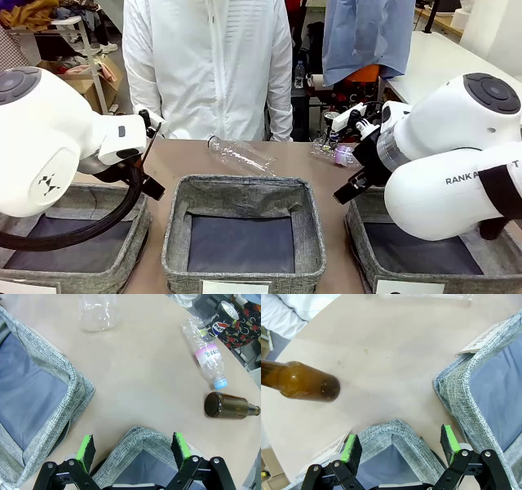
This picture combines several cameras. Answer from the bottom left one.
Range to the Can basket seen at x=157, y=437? 0.182 meters
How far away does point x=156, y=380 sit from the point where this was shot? 0.285 meters
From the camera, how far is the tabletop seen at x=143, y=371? 0.284 meters
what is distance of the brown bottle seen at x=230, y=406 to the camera 0.249 meters
